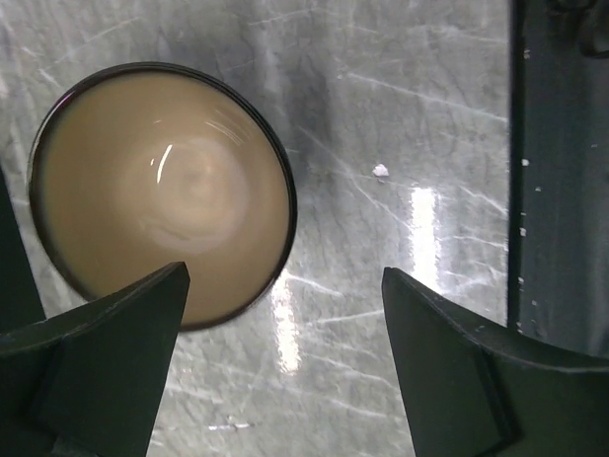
Input: So how far away from us is the grey table seen at (380, 108) in this picture, in centimetres?
Output: 21.9 centimeters
Input: So how far away from us is the surface at (573, 342) in this picture, in centimetres?
Output: 24.7 centimeters
Input: So how far away from us is the surface at (235, 176) in this picture, in centimetres?
Output: 23.3 centimeters
Input: So how far away from us is the surface at (293, 337) in this picture, in centimetres?
Output: 25.9 centimeters
